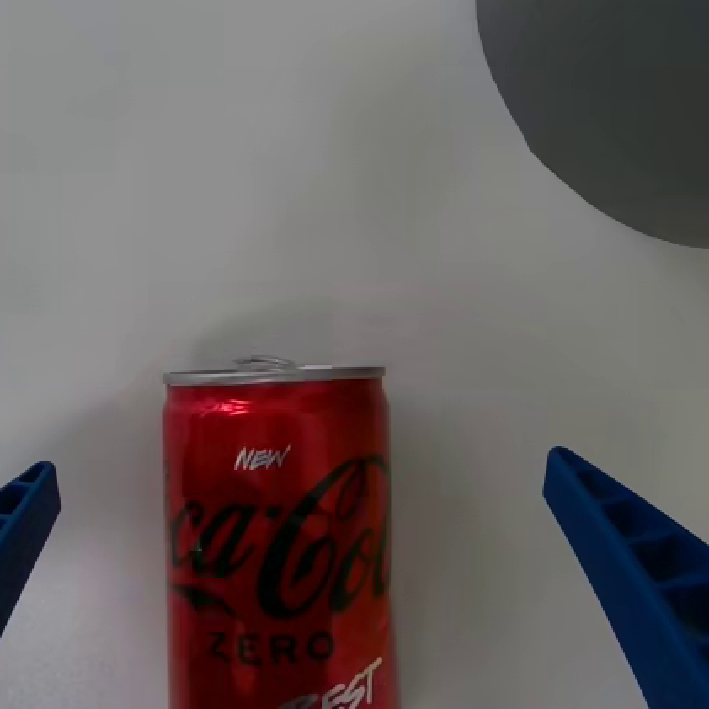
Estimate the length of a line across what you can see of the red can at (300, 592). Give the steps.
Physical size: about 4.5 cm
Endpoints: (169, 596), (388, 591)
Apparent size = sqrt((388 - 169)^2 + (596 - 591)^2) = 219 px
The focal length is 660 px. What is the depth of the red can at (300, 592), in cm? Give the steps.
Distance from the camera = focal length * physical size / apparent size = 660 * 4.5 / 219 = 13.6 cm
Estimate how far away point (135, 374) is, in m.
0.178
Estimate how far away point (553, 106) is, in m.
0.181
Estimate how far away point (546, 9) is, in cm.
16.2
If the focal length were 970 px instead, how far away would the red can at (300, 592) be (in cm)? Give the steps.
Distance from the camera = focal length * physical size / apparent size = 970 * 4.5 / 219 = 19.9 cm
